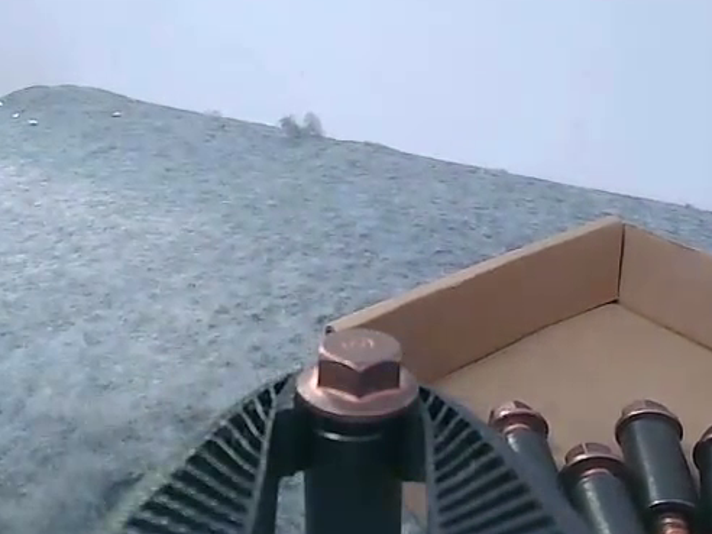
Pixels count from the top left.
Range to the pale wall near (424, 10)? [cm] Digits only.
44.3
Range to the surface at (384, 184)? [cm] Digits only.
43.2
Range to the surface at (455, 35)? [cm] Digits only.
43.6
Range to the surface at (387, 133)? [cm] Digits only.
49.5
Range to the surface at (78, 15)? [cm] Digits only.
64.4
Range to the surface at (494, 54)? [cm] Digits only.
42.5
